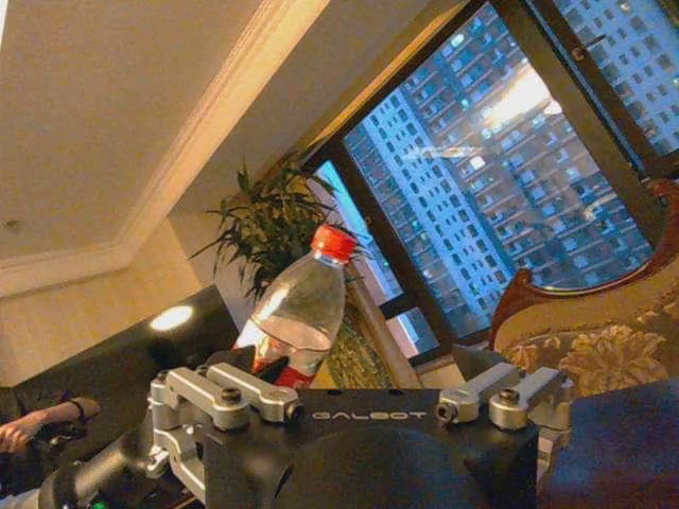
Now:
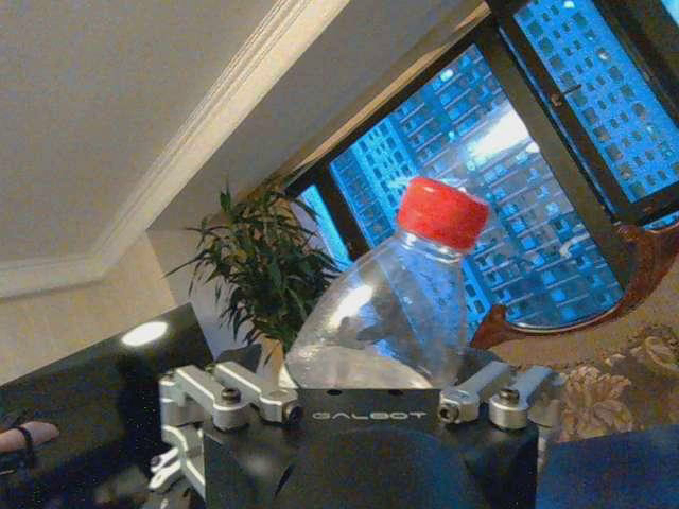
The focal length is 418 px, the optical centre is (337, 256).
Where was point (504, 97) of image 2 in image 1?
[521, 57]
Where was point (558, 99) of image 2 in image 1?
[580, 53]
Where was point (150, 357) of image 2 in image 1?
[179, 340]
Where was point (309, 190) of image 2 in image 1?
[325, 165]
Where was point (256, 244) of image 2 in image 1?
[276, 223]
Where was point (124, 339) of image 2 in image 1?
[152, 324]
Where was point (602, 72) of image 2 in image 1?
[623, 24]
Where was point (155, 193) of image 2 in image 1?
[173, 178]
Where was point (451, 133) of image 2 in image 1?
[464, 100]
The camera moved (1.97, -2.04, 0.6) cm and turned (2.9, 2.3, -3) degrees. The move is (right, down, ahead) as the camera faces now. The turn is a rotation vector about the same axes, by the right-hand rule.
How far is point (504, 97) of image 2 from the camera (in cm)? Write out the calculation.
In image 1: (521, 57)
Lens distortion: small
Corrected for the turn = (521, 57) rotated by (-2.9, -2.3, 3) degrees = (507, 94)
Shift in x = 507 - 504 = 3 px, too small to triangulate
Estimated depth: about 226.1 cm
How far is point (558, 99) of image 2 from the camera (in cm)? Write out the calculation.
In image 1: (580, 53)
Lens distortion: small
Corrected for the turn = (580, 53) rotated by (-2.9, -2.3, 3) degrees = (562, 95)
Shift in x = 562 - 558 = 4 px, too small to triangulate
Estimated depth: about 193.8 cm
